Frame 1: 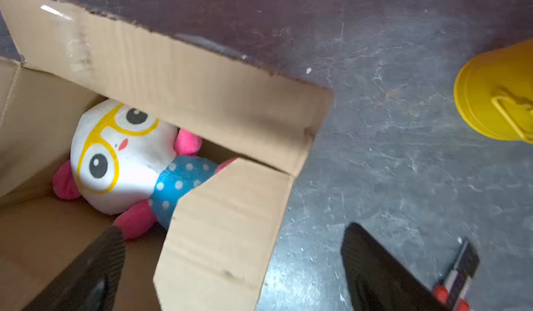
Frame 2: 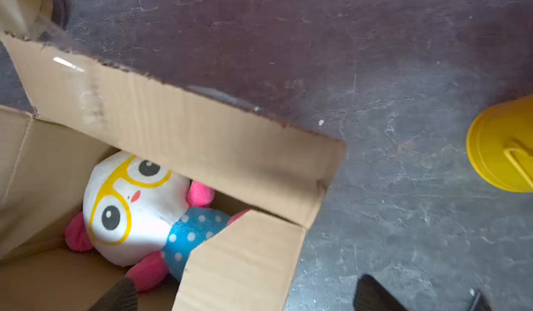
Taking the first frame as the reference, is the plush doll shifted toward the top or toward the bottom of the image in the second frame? Toward the bottom
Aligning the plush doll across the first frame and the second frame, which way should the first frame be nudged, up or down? Down
